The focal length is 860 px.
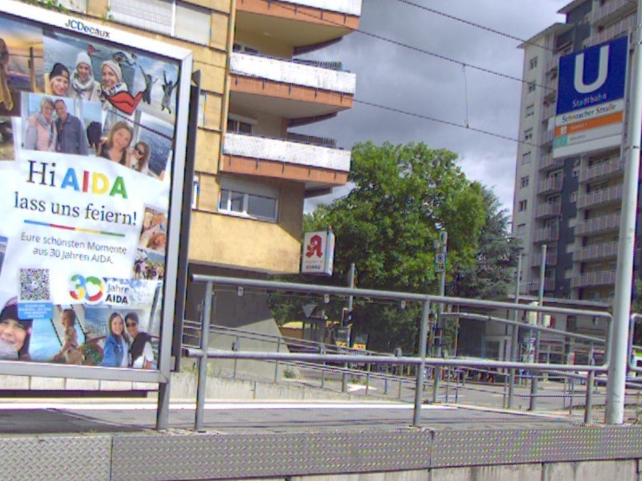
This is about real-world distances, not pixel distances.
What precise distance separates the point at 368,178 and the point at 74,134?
1478 inches

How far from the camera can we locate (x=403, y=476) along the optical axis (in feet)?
19.0

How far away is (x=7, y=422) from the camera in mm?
4745

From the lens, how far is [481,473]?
20.7 feet

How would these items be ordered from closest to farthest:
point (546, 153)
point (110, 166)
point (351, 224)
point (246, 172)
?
point (110, 166) < point (546, 153) < point (246, 172) < point (351, 224)

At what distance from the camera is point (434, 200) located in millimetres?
40562

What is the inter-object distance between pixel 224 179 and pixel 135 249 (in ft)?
86.9

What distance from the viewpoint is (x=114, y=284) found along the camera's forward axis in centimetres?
465

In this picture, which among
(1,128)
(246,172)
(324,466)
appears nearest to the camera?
(1,128)

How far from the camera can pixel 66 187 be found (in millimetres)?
4569

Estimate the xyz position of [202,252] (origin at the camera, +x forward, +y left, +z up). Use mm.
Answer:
(30192, 4213, -366)

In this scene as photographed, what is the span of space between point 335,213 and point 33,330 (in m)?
35.6

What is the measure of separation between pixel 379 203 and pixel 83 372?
37.6m

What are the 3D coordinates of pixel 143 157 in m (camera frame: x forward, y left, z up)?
(4.84, 1.01, 0.45)

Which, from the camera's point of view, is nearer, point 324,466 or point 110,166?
point 110,166

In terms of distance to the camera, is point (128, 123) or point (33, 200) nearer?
point (33, 200)

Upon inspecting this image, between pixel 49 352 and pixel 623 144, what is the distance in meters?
5.36

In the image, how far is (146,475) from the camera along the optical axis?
466 cm

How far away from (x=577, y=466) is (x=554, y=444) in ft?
1.03

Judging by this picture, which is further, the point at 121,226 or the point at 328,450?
the point at 328,450

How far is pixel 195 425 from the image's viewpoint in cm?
500

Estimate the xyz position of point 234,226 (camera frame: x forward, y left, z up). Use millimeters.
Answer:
(31031, 3169, 507)

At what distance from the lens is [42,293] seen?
4.43 m
